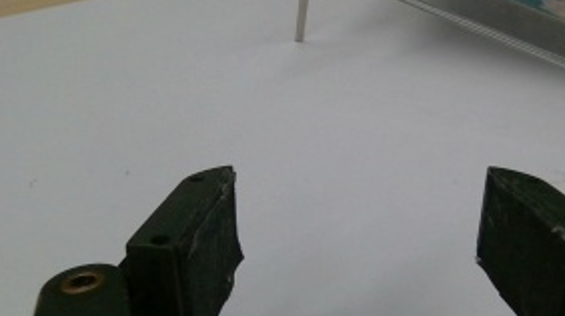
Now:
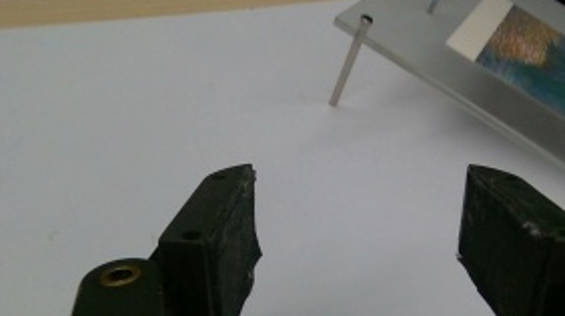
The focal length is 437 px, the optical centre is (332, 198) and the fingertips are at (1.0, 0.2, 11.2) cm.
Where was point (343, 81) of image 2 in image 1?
[304, 15]
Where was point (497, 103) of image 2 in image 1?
[461, 4]
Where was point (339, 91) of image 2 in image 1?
[302, 26]
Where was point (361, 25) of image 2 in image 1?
out of view
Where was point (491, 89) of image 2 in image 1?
out of view
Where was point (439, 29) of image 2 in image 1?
out of view
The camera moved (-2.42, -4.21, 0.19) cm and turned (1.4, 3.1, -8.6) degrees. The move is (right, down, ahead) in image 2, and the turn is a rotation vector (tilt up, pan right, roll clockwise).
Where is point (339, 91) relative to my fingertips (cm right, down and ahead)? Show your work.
In image 1: (302, 26)
Lens distortion: small
Corrected for the turn = (302, 26) rotated by (-1.4, -3.1, 8.6) degrees = (304, 33)
Parallax in y = 33 - 91 = -58 px
Pixels from centre = 33 - 198 = -165 px
Depth = (focal length * move down - pixels from centre * move ahead) / parallax = (437 * (-4.21) - (-165) * 0.19) / (-58) = (-1839.77 - (-31.35)) / (-58) = -1808.42 / (-58) = 31.2 cm
Right of the camera = (x - centre x) * depth / focal length = (339 - 332) * 31.2 / 437 = 0.5 cm
Down from the camera = (y - centre y) * depth / focal length = (91 - 198) * 31.2 / 437 = -7.6 cm
From the fingertips = (right, down, depth) - fingertips = (0.5, -7.6, 31.2) - (1.0, 0.2, 11.2) = (-0.5, -7.8, 20.0) cm
Would the fingertips close on that exact spot? no
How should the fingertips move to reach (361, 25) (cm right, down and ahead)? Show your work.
In image 1: out of view, so can't triangulate
Estimated depth ~ 25.8 cm
Right of the camera = (x - centre x) * depth / focal length = (361 - 332) * 25.8 / 437 = 1.7 cm
Down from the camera = (y - centre y) * depth / focal length = (25 - 198) * 25.8 / 437 = -10.2 cm
From the fingertips = (right, down, depth) - fingertips = (1.7, -10.2, 25.8) - (1.0, 0.2, 11.2) = (0.7, -10.4, 14.6) cm
Would the fingertips close on that exact spot? no
